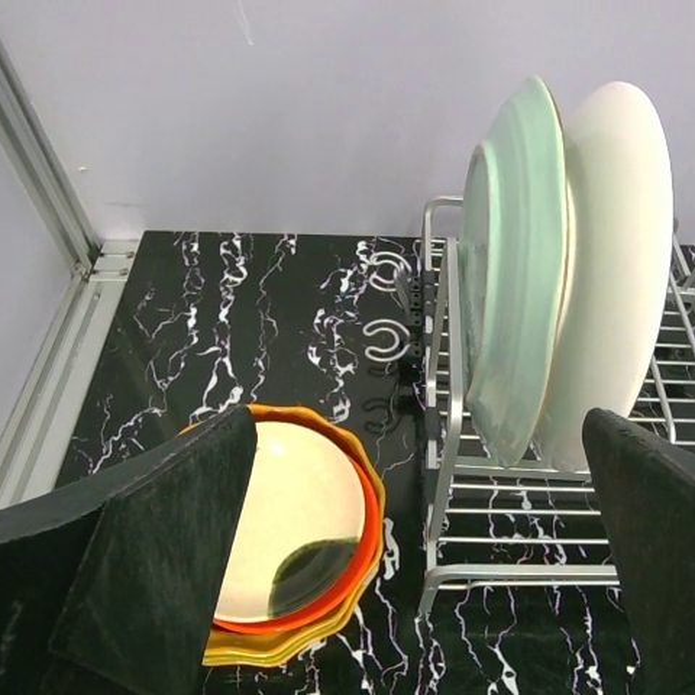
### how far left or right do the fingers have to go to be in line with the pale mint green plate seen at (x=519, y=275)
Compared with the fingertips, the pale mint green plate seen at (x=519, y=275) sits off to the side by 3.8 cm right.

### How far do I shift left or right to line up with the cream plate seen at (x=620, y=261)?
For the fingers to line up with the cream plate seen at (x=620, y=261), the hand should shift 7.4 cm right.

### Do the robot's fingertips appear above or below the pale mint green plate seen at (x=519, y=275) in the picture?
The robot's fingertips appear below the pale mint green plate seen at (x=519, y=275) in the picture.

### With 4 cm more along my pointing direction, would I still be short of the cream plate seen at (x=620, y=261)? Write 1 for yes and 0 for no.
1

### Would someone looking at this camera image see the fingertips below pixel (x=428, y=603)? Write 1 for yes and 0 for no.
0.

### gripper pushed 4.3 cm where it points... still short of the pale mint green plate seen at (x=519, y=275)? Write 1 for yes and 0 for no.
1

